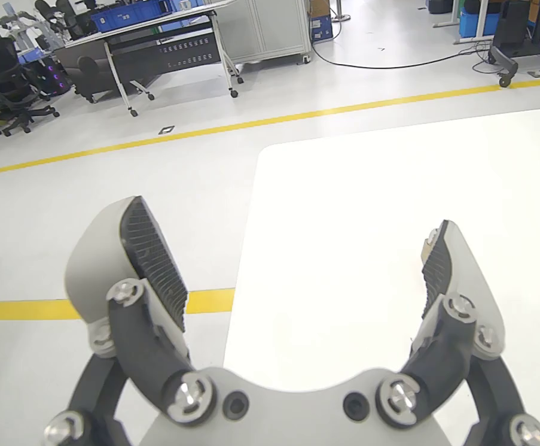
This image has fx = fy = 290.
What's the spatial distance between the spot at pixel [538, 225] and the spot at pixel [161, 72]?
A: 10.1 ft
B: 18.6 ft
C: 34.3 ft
A
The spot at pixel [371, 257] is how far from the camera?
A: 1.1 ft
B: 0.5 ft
A
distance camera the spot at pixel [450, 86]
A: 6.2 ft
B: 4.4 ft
A
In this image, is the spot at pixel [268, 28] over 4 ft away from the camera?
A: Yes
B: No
A
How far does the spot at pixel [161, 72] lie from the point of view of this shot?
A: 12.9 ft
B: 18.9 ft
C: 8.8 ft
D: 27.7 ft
C
